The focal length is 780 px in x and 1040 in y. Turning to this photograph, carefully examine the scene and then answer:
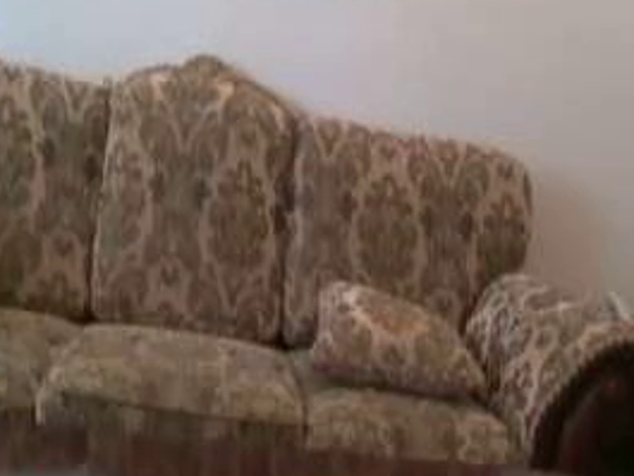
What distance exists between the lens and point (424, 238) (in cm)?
213.5

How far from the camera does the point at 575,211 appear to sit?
251.3cm

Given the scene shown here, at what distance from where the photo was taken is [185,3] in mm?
2357

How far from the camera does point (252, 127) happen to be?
213.4 centimetres

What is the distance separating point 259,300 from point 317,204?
0.249 m

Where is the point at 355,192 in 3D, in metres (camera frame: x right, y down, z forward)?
(0.107, -0.093, 2.134)

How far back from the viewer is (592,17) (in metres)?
2.499

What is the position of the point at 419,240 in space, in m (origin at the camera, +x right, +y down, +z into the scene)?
(0.284, 0.004, 2.134)

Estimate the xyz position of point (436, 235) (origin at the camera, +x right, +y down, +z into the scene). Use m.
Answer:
(0.332, -0.006, 2.142)

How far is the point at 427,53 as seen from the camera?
2447 mm

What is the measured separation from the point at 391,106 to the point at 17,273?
3.708ft

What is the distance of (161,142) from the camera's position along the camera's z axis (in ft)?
6.876

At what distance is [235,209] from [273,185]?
0.116 meters

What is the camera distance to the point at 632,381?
159.6cm

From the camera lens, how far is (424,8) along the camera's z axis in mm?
2440
